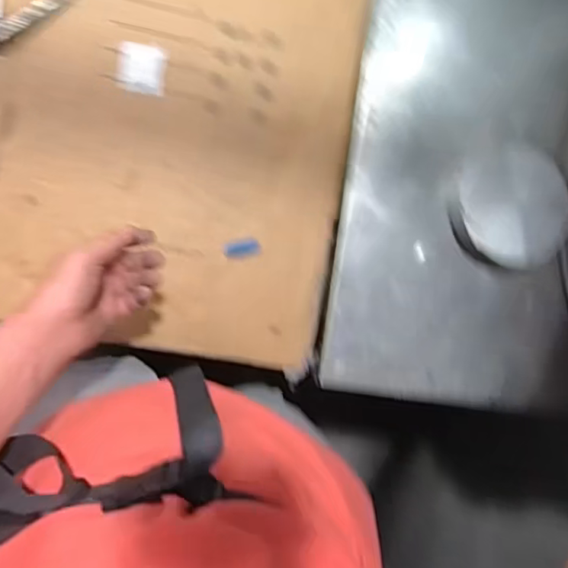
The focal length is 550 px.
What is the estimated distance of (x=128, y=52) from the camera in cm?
63.1

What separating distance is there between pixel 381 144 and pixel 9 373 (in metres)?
0.47

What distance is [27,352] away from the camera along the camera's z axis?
42.4 centimetres

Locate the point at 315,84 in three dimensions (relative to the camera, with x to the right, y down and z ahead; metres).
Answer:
(0.039, -0.248, 0.658)

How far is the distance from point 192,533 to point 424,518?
48.94 inches

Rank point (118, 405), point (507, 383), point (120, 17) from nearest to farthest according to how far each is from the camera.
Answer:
point (118, 405)
point (120, 17)
point (507, 383)

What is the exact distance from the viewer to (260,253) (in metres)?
0.69

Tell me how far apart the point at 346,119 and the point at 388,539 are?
118.6 centimetres

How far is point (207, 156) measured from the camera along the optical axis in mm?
664

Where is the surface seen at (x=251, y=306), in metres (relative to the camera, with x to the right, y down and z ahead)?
(-0.040, 0.024, 0.692)

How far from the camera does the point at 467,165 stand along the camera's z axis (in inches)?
25.87

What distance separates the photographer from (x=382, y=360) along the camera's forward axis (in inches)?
26.94

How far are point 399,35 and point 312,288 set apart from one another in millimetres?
330

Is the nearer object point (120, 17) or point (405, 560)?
point (120, 17)

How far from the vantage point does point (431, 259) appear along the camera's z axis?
687 millimetres

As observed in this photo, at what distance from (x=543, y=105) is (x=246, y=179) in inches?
14.98

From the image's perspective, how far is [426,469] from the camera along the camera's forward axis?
56.54 inches

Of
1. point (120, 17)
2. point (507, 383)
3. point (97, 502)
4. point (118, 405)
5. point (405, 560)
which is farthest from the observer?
point (405, 560)

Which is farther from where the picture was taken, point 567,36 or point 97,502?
point 567,36

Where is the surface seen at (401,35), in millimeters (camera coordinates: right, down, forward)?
(145, -307, 650)

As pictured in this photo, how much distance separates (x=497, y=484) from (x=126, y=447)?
3.943 feet

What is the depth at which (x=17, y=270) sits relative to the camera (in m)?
0.64

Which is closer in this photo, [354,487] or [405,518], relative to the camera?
[354,487]
